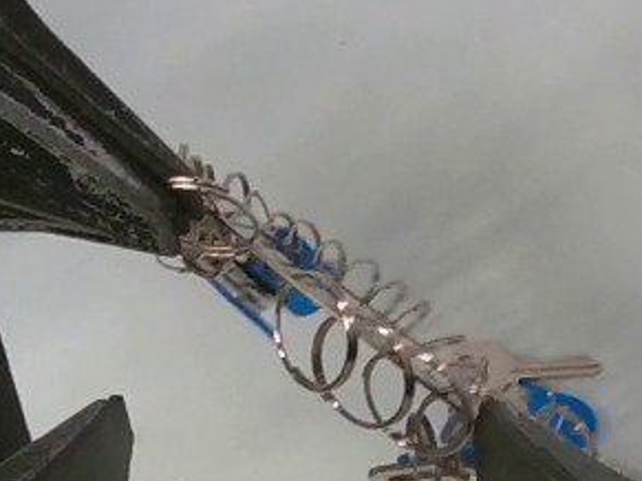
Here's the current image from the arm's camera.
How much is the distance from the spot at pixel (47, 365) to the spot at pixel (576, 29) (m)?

Approximately 0.280 metres.

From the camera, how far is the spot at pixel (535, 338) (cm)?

Approximately 31.7 centimetres.

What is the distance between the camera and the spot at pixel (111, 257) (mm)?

Approximately 415 millimetres.

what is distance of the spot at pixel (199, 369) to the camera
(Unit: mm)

Approximately 366 millimetres.

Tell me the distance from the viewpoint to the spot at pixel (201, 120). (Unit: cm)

Approximately 43.5 centimetres.

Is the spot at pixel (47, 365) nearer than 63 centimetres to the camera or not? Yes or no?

Yes.

